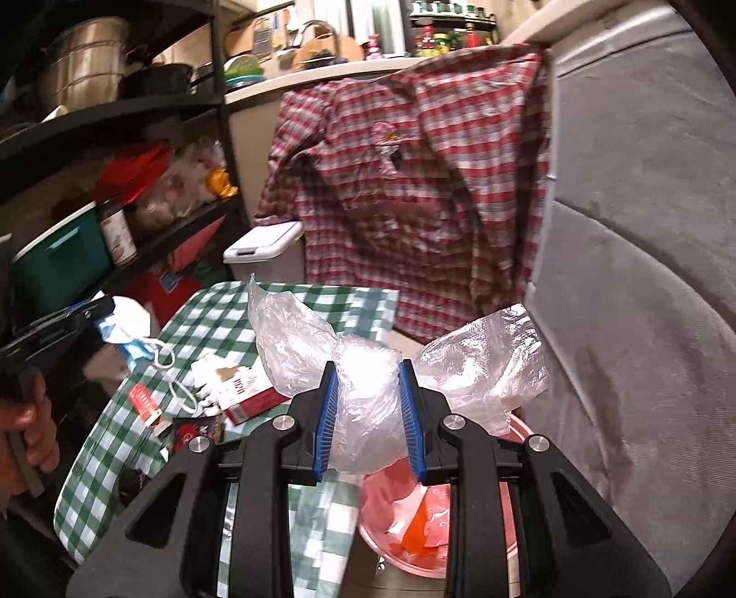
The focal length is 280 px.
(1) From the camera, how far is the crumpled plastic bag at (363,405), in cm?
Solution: 11.3 cm
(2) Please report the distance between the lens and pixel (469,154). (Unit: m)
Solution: 0.439 m
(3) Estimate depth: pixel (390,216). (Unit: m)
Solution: 0.721 m
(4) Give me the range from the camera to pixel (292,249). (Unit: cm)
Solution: 83.2 cm
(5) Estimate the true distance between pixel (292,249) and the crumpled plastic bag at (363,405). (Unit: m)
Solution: 0.782 m
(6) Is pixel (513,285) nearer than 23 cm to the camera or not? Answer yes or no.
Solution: no
